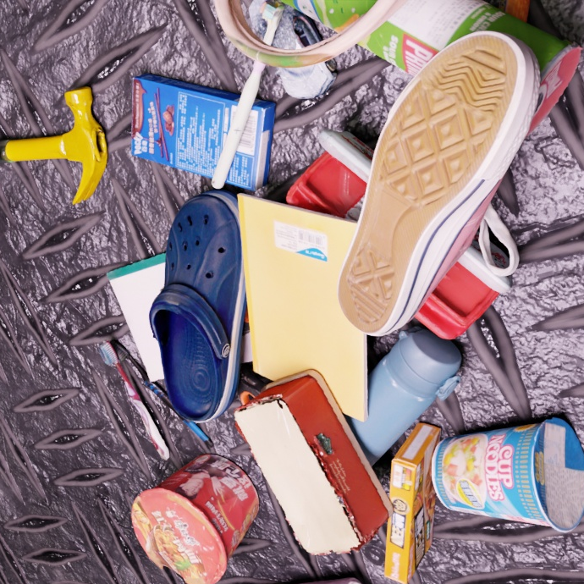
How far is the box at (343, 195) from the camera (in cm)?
66.1
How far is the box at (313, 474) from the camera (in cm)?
76.3
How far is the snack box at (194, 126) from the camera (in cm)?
78.7
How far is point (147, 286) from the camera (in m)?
0.897
